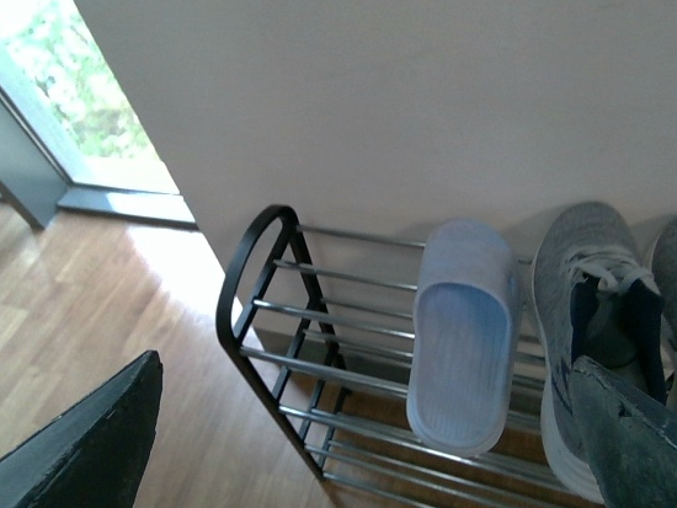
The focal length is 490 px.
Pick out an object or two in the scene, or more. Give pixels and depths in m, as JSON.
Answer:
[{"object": "rack", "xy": [255, 297], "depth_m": 0.533}, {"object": "placed slide", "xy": [462, 333], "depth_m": 0.452}]

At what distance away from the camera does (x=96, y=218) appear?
1519 millimetres

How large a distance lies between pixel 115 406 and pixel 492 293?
38.9cm

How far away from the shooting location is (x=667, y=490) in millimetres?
75

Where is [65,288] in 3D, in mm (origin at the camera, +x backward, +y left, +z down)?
(-1327, 753, 95)

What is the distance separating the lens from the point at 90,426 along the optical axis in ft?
0.239

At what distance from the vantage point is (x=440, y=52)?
1.286 ft

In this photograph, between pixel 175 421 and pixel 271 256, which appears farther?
pixel 175 421

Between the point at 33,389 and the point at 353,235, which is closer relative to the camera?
the point at 353,235

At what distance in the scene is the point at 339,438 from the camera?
34.62 inches

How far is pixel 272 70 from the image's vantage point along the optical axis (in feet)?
1.477

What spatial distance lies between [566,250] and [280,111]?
29.7 centimetres

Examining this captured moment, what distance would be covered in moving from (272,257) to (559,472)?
13.83 inches

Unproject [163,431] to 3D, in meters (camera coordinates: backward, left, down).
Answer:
(-0.975, 0.355, 0.359)

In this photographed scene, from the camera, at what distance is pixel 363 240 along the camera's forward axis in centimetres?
58.2

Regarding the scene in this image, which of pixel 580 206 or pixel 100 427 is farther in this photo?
pixel 580 206

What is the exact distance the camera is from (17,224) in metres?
1.556

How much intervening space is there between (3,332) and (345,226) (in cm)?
114.7
